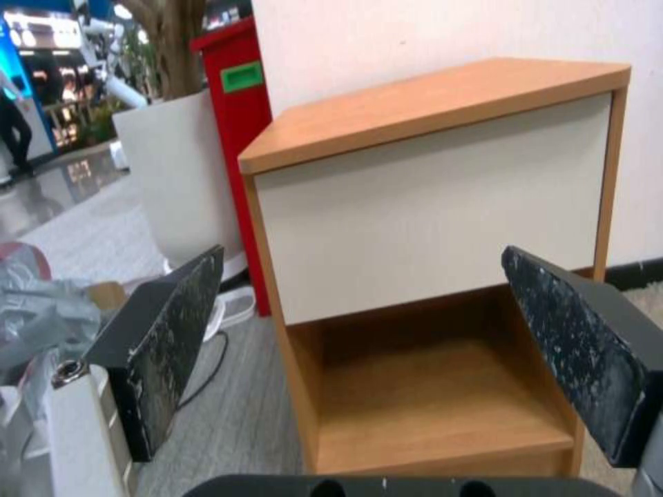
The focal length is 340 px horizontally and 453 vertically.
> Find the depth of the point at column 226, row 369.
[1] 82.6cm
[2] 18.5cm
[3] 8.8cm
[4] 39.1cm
[1]
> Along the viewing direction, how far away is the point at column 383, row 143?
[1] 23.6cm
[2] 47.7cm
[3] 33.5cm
[3]
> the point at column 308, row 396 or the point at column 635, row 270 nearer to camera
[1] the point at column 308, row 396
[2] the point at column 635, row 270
[1]
